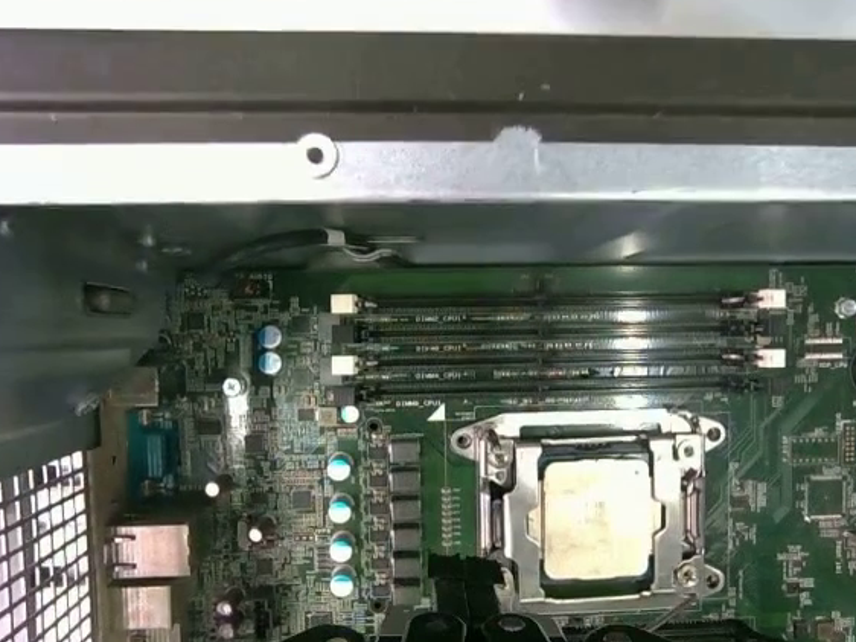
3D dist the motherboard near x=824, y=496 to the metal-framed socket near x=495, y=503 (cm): 13
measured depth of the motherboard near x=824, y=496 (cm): 23
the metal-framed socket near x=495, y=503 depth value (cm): 22
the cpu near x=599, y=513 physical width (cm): 5
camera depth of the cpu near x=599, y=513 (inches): 9
